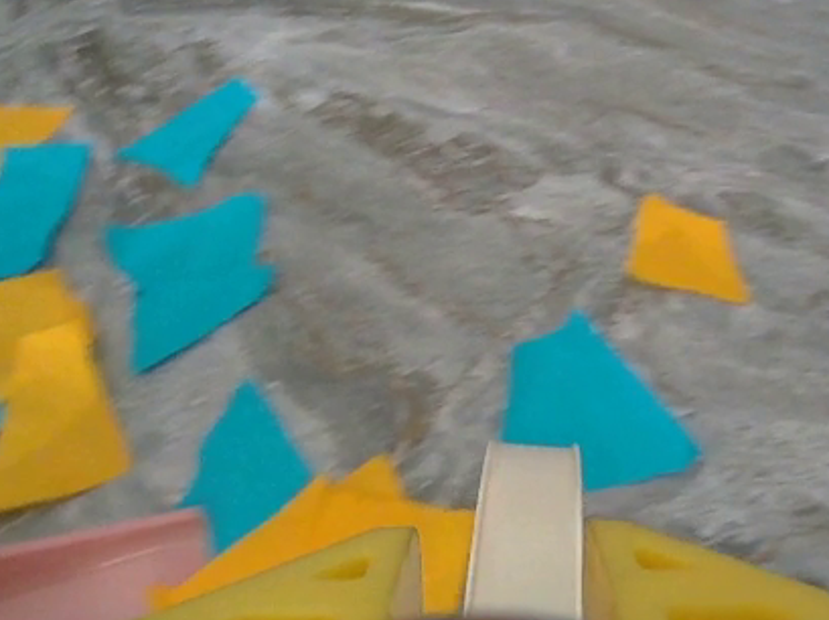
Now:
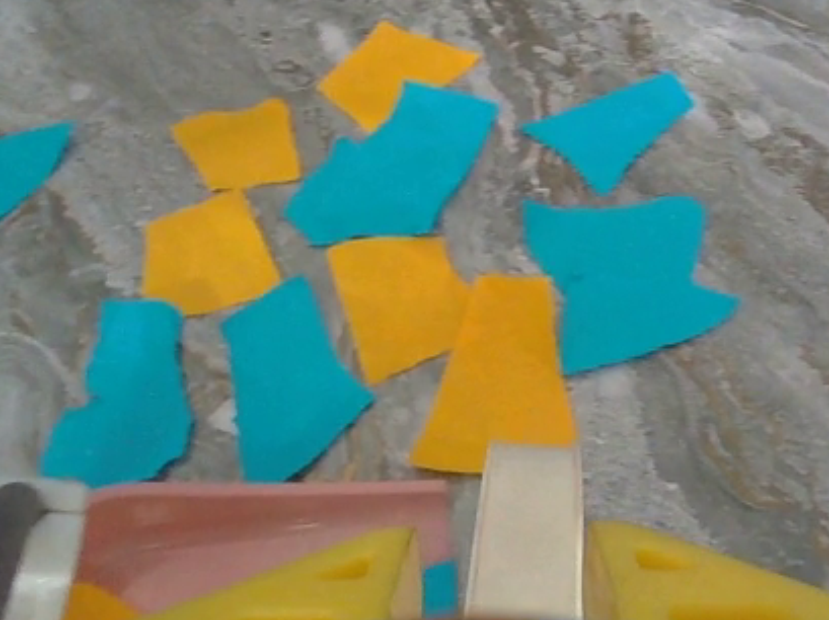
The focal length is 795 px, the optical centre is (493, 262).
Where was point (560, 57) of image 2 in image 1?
[143, 90]
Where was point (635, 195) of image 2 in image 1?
[216, 181]
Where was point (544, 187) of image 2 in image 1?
[141, 195]
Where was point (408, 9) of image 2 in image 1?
[2, 87]
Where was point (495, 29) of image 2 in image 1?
[83, 83]
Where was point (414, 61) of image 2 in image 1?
[12, 129]
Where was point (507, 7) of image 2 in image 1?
[93, 62]
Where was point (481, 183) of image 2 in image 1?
[85, 209]
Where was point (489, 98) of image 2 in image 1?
[83, 140]
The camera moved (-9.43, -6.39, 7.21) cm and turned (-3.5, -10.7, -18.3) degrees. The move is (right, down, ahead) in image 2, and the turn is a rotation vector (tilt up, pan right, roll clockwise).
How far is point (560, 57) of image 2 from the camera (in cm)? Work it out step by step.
Same point in image 1: (143, 90)
Lens distortion: small
With the camera's turn undone = (143, 90) rotated by (3.5, 10.7, 18.3) degrees = (376, -25)
Disparity in x = 376 - 560 = -184 px
Pixels from centre = 376 - 493 = -117 px
Depth = (focal length · move right - pixels from centre · move ahead) / disparity = (795 · (-9.43) - (-117) · 7.21) / (-184) = (-7496.85 - (-843.57)) / (-184) = -6653.28 / (-184) = 36.2 cm
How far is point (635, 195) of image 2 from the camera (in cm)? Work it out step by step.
Same point in image 1: (216, 181)
Lens distortion: small
With the camera's turn undone = (216, 181) rotated by (3.5, 10.7, 18.3) degrees = (415, 79)
Disparity in x = 415 - 635 = -220 px
Pixels from centre = 415 - 493 = -78 px
Depth = (focal length · move right - pixels from centre · move ahead) / disparity = (795 · (-9.43) - (-78) · 7.21) / (-220) = (-7496.85 - (-562.38)) / (-220) = -6934.47 / (-220) = 31.5 cm
